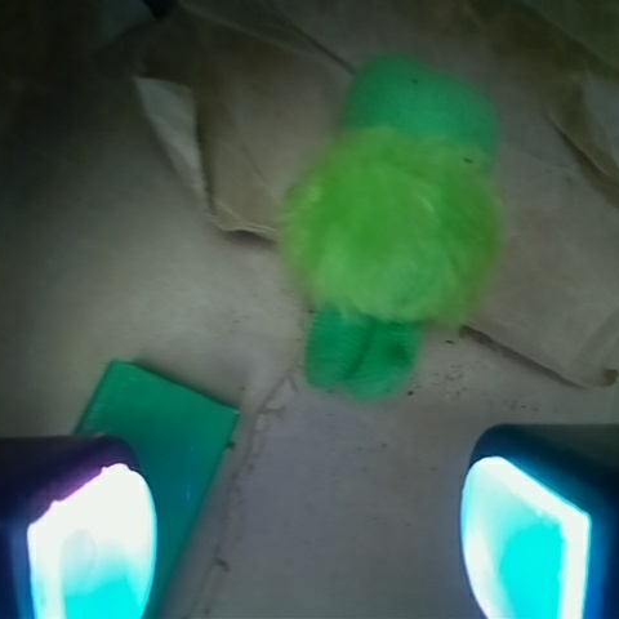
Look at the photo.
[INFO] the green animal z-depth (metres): 0.08
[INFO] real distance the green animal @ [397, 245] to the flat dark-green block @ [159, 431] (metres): 0.06
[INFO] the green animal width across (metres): 0.04
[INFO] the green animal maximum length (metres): 0.07
